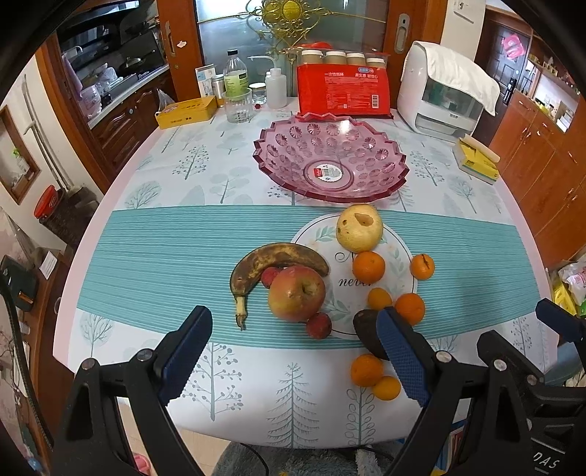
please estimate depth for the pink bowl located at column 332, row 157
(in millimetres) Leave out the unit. 444
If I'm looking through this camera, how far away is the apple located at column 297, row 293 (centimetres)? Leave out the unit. 23.6
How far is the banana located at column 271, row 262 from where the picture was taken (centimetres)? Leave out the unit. 29.5
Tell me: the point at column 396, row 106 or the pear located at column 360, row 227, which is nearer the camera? pear located at column 360, row 227
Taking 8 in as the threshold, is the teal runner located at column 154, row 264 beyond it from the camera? yes
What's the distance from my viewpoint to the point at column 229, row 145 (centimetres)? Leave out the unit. 48.0
